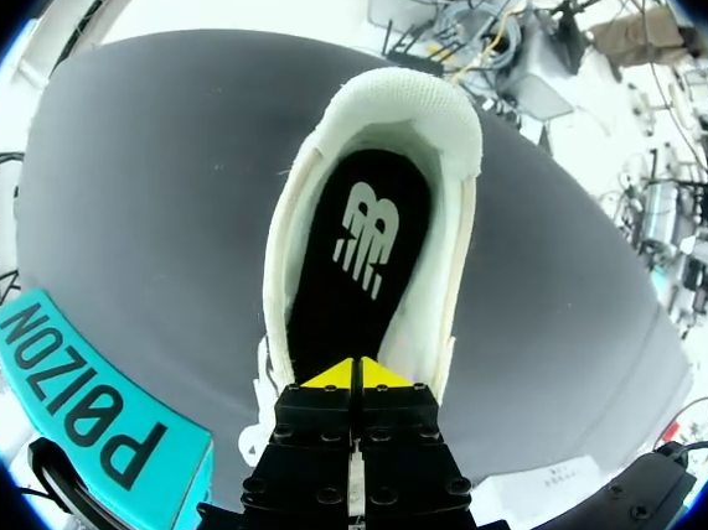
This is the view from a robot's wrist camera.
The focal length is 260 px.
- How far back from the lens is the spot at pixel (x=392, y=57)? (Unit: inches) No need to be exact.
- 27 inches
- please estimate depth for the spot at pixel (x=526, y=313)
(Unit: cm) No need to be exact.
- 19 centimetres
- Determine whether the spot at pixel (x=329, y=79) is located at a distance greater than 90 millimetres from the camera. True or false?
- True
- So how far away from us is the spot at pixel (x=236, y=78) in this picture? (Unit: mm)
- 148 millimetres
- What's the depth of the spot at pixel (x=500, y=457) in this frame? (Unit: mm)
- 245 millimetres
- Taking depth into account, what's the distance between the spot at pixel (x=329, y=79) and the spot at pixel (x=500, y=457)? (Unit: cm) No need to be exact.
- 46 centimetres
